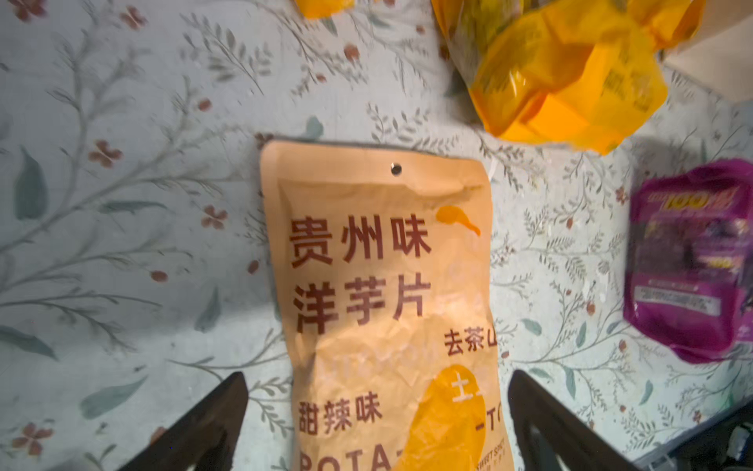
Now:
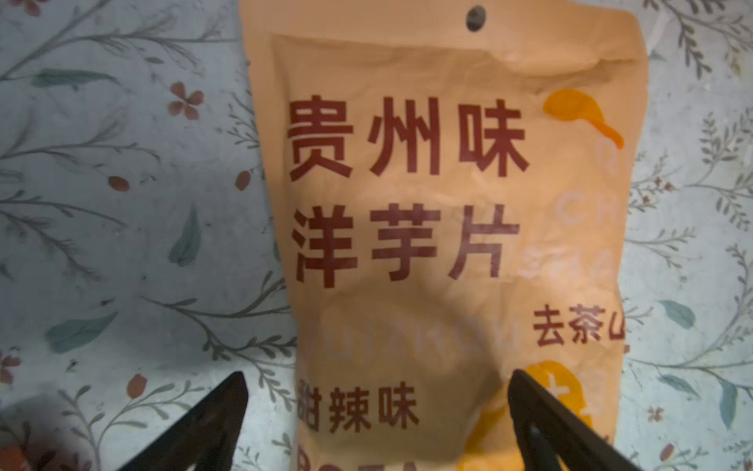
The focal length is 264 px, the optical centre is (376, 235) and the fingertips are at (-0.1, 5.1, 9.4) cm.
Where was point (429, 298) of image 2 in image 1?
[382, 333]
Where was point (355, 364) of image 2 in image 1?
[339, 383]
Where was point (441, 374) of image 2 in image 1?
[393, 382]
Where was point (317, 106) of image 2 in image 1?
[309, 223]
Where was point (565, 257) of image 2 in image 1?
[457, 299]
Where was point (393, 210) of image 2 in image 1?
[358, 281]
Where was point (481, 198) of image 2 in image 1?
[407, 270]
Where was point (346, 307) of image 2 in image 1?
[332, 346]
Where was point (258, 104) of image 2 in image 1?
[269, 220]
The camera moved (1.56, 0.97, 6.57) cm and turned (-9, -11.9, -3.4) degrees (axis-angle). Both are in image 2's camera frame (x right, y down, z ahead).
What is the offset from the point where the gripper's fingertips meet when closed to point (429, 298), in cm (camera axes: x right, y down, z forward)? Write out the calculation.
Match in image 1: (382, 333)
Lens distortion: small
With the camera's turn undone = (382, 333) rotated by (9, 11.9, 3.4) degrees = (432, 291)
Parallax in y = 291 - 298 = -7 px, too small to triangulate
Depth by eye ≈ 9.8 cm
Right of the camera ≈ 1.9 cm
Down from the camera ≈ 2.2 cm
From the fingertips = (right, down, depth) - fingertips = (1.9, 2.2, 9.8) - (-0.1, 5.1, 9.4) = (2.0, -2.9, 0.4) cm
Would the fingertips close on that exact spot? no
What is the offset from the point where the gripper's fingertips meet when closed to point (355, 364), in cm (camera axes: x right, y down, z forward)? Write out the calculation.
Match in image 1: (339, 383)
Lens distortion: small
With the camera's turn undone = (339, 383) rotated by (9, 11.9, 3.4) degrees = (388, 331)
Parallax in x = 388 - 355 = 33 px
Pixels from centre = 388 - 376 = 12 px
Depth = (focal length × move right - pixels from centre × move ahead) / parallax = (264 × 1.56 - 12 × 6.57) / 33 = (411.84 - 78.84) / 33 = 333 / 33 = 10.1 cm
Right of the camera ≈ -0.8 cm
Down from the camera ≈ 4.6 cm
From the fingertips = (right, down, depth) - fingertips = (-0.8, 4.6, 10.1) - (-0.1, 5.1, 9.4) = (-0.7, -0.5, 0.7) cm
Would the fingertips close on that exact spot? maybe
